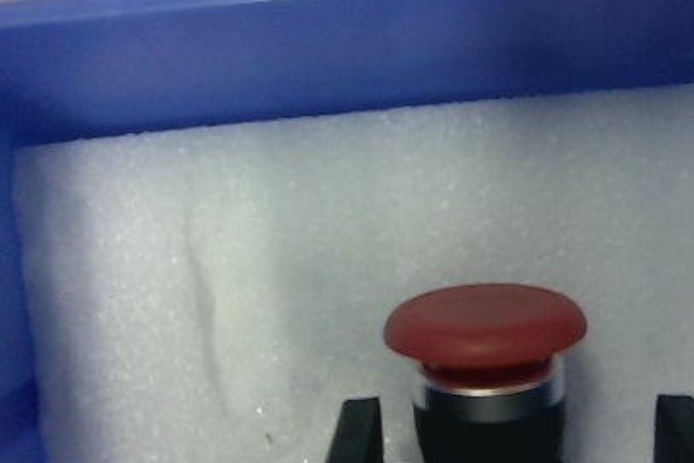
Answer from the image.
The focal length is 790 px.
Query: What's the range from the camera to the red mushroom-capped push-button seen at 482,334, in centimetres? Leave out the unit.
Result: 13.8
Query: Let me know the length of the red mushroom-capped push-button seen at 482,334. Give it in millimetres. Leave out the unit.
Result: 37
